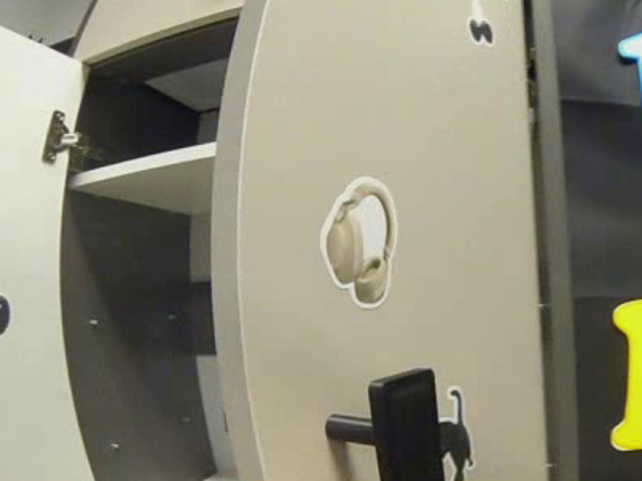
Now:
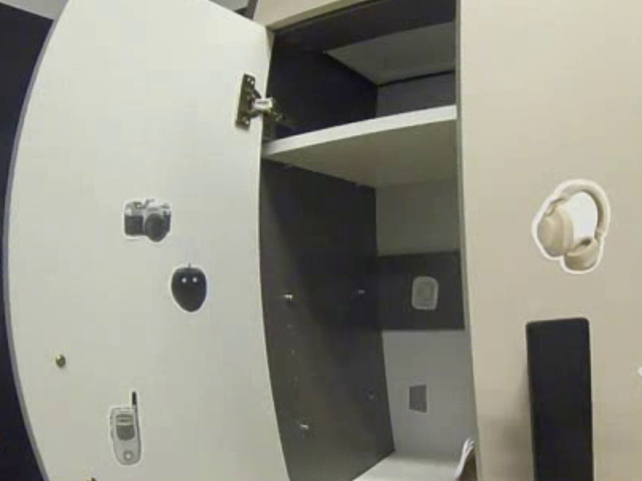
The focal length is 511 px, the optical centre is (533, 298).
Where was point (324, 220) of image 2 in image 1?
[133, 248]
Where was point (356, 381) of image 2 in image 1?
[169, 403]
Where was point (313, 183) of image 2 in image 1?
[122, 213]
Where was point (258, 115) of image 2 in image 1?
[65, 149]
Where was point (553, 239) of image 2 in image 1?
moved
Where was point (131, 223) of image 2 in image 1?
out of view
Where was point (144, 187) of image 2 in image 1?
out of view
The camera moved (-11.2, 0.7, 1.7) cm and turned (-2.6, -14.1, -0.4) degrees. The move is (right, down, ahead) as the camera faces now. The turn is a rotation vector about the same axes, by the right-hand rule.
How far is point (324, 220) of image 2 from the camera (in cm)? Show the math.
In image 1: (133, 248)
Lens distortion: too large to triangulate
Depth by eye ≈ 55.9 cm
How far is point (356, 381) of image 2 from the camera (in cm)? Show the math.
In image 1: (169, 403)
Lens distortion: too large to triangulate
Depth by eye ≈ 63.2 cm
